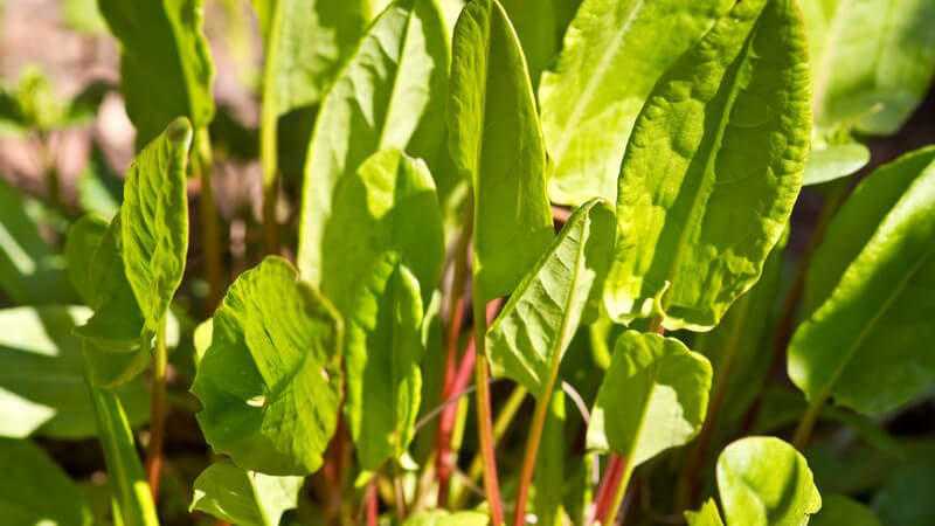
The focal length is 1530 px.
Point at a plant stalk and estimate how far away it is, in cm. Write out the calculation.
Location: (158, 409)
Opposite edges: (153, 500), (163, 318)
Size in pixels = sqrt((163 - 153)^2 + (500 - 318)^2) = 182 px
Real size ≈ 5.4 cm
Distance from the camera = focal length * real size / size in pixels = 1530 * 5.4 / 182 = 45.4 cm
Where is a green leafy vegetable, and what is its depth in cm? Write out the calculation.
Location: (271, 373)
Opposite edges: (269, 473), (276, 258)
Size in pixels = sqrt((276 - 269)^2 + (473 - 258)^2) = 215 px
Real size ≈ 5.5 cm
Distance from the camera = focal length * real size / size in pixels = 1530 * 5.5 / 215 = 39.1 cm
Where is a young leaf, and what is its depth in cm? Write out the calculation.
Location: (385, 362)
Opposite edges: (375, 470), (389, 253)
Size in pixels = sqrt((389 - 375)^2 + (470 - 253)^2) = 217 px
Real size ≈ 6.1 cm
Distance from the camera = focal length * real size / size in pixels = 1530 * 6.1 / 217 = 43.0 cm
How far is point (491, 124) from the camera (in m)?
0.394
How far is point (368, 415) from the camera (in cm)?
43.8
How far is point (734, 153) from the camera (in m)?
0.399
